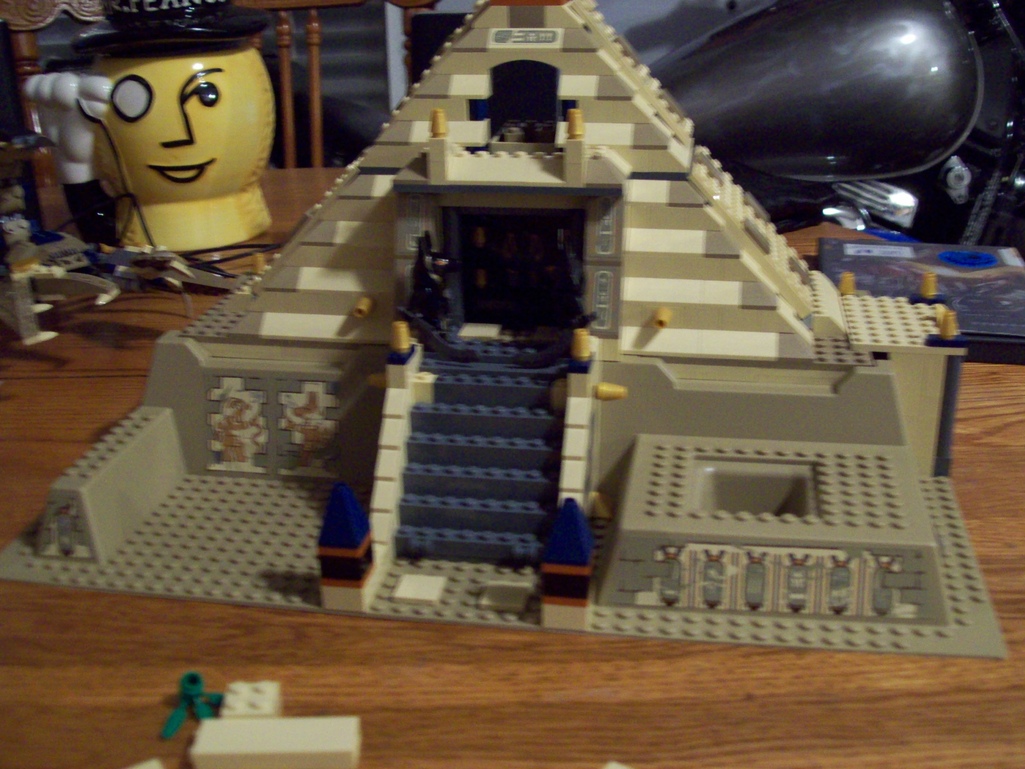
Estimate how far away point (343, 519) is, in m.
0.41
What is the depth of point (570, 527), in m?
0.40
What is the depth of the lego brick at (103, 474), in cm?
49.9
